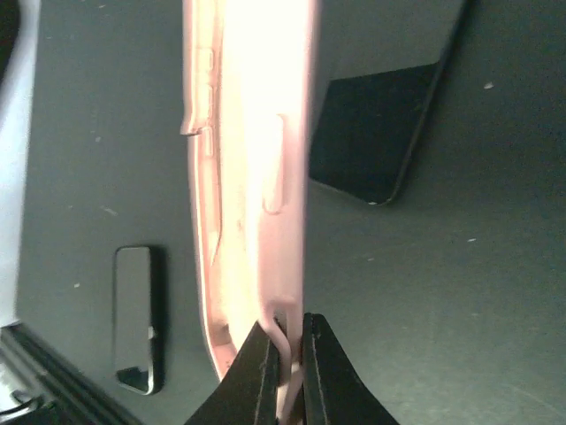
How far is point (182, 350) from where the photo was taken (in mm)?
329

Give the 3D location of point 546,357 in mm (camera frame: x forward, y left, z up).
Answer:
(164, -128, -69)

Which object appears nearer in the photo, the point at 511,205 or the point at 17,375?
the point at 511,205

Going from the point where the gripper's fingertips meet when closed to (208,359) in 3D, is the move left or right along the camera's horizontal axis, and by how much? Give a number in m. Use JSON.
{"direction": "left", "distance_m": 0.066}

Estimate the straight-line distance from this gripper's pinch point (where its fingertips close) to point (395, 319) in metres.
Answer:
0.135

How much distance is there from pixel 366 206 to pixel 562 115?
0.353 ft

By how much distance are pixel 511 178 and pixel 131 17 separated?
0.441 metres

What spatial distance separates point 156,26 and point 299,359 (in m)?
0.411

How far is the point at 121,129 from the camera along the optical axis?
416mm

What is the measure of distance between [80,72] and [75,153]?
0.120 m

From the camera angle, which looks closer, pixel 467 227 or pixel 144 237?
pixel 467 227

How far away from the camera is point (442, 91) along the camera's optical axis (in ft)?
0.647

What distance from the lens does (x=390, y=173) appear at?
209 mm

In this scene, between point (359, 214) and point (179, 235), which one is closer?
point (359, 214)

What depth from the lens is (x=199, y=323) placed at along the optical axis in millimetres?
315

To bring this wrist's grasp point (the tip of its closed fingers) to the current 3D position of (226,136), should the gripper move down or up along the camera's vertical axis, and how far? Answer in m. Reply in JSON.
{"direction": "up", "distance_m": 0.058}

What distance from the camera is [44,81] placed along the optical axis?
58.5cm

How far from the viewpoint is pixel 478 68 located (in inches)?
7.33

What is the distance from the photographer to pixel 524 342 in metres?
0.169

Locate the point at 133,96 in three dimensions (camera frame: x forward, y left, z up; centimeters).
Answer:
(40.2, 17.0, 13.7)

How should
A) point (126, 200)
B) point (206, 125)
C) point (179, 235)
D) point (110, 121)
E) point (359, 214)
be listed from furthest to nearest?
1. point (110, 121)
2. point (126, 200)
3. point (179, 235)
4. point (359, 214)
5. point (206, 125)

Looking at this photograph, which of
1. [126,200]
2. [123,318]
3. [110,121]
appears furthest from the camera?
[110,121]

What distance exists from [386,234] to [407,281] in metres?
0.030

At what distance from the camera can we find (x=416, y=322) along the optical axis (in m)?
0.201

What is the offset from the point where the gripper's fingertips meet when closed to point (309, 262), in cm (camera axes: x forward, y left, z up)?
(15.1, -1.9, -0.1)

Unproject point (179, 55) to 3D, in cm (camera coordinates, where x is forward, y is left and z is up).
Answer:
(35.2, 10.3, 16.2)

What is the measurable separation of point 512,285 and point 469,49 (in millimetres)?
129
